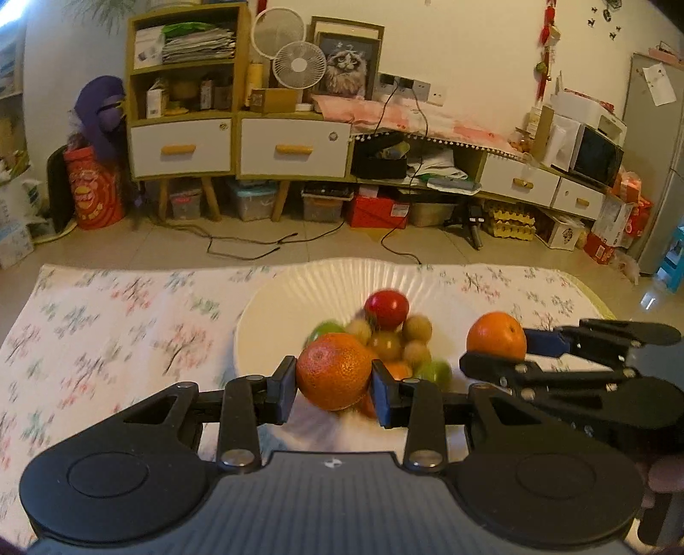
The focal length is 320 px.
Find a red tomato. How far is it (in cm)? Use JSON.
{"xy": [387, 308], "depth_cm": 26.1}
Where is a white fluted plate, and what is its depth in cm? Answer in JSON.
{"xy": [278, 308], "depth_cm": 25.6}
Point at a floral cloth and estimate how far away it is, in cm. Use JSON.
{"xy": [107, 325], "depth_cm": 25.3}
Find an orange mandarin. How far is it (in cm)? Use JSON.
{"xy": [334, 370], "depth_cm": 13.2}
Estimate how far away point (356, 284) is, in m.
0.300
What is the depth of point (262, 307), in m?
0.247
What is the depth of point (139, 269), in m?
0.859
